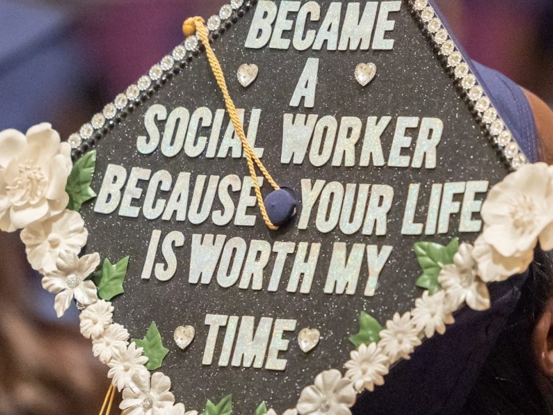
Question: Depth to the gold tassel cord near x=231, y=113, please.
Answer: Roughly 1.32 metres.

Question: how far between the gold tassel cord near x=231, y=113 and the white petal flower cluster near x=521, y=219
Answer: About 0.22 metres, straight-line.

